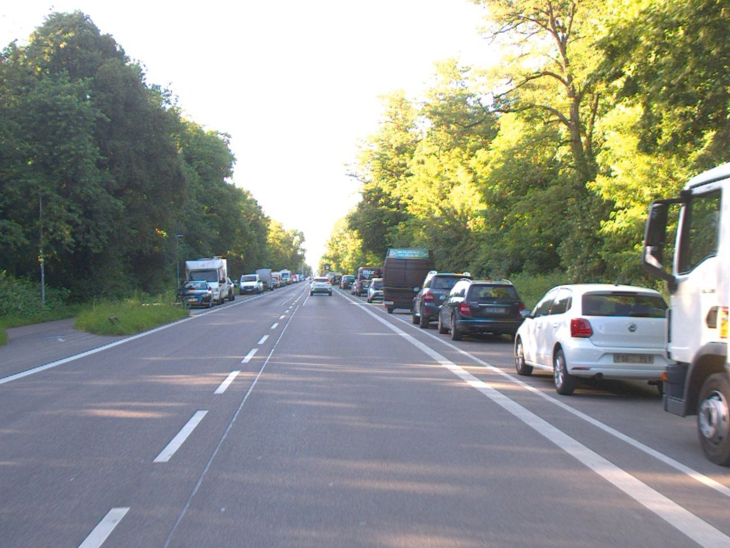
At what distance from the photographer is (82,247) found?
1963 inches

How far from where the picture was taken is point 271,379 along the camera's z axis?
540 inches

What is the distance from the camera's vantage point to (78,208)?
4237cm

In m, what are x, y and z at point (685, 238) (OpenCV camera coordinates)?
(3.10, -0.33, 9.11)

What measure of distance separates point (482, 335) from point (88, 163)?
24305mm

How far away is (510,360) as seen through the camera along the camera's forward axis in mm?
17657

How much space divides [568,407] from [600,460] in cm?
324

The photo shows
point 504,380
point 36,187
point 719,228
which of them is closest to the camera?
point 719,228

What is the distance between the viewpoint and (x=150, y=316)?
2918cm

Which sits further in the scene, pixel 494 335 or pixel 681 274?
pixel 494 335

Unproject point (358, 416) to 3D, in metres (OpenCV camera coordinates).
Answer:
(-0.07, 1.50, 10.26)

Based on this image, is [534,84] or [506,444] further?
[534,84]

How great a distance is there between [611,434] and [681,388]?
2.72 feet

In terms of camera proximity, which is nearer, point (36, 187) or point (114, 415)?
point (114, 415)

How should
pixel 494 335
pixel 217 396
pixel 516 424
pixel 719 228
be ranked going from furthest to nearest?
1. pixel 494 335
2. pixel 217 396
3. pixel 516 424
4. pixel 719 228

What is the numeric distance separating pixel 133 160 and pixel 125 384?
121ft

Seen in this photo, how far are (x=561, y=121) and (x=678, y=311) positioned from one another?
31.7 meters

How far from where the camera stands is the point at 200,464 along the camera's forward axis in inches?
298

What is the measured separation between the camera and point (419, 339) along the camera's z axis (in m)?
22.6

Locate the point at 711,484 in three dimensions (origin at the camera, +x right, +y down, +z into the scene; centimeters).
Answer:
(261, 151, 712)

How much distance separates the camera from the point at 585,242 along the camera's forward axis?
38.9 meters

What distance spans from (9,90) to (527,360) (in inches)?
1115

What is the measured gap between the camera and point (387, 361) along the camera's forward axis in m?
17.1
